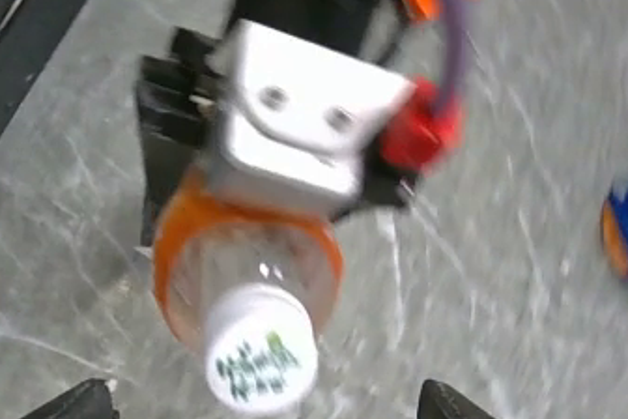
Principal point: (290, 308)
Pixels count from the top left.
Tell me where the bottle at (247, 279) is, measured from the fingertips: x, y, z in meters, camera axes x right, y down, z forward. [-0.006, -0.026, 0.058]
